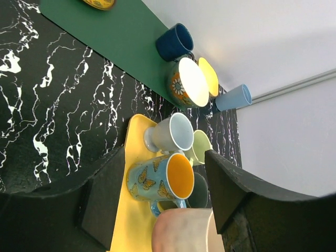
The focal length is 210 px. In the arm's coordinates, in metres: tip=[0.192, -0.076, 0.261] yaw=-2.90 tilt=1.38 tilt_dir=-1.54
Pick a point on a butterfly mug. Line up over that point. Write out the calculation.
Butterfly mug: pixel (152, 181)
Where the gripper would land: (42, 186)
Offset right in the picture ≈ 0.152 m
Offset up in the picture ≈ 0.018 m
Picture right, in the arm's axes = (cos(yaw), sin(yaw)) = (cos(-2.90), sin(-2.90)) = (-0.971, -0.239)
Picture up, in the arm's axes = (-sin(yaw), cos(yaw)) = (0.239, -0.971)
Move = offset right × picture right + offset up × picture up = 0.152 × (-0.971, -0.239) + 0.018 × (0.239, -0.971) = (-0.143, -0.054) m
Goal = tip + move = (0.192, -0.076) + (-0.143, -0.054) = (0.049, -0.130) m
Length of the move = √((-0.143)² + (-0.054)²) = 0.153 m
Lined up already (within 0.02 m)? 0.153 ≥ 0.02, so no
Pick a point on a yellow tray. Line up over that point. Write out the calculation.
Yellow tray: pixel (129, 221)
Where the gripper would land: (42, 186)
Offset right in the picture ≈ 0.170 m
Offset up in the picture ≈ -0.048 m
Picture right, in the arm's axes = (cos(yaw), sin(yaw)) = (cos(-2.90), sin(-2.90)) = (-0.971, -0.239)
Picture up, in the arm's axes = (-sin(yaw), cos(yaw)) = (0.239, -0.971)
Move = offset right × picture right + offset up × picture up = 0.170 × (-0.971, -0.239) + (-0.048) × (0.239, -0.971) = (-0.177, 0.006) m
Goal = tip + move = (0.192, -0.076) + (-0.177, 0.006) = (0.015, -0.070) m
Length of the move = √((-0.177)² + 0.006²) = 0.177 m
Lined up already (within 0.02 m)? 0.177 ≥ 0.02, so no
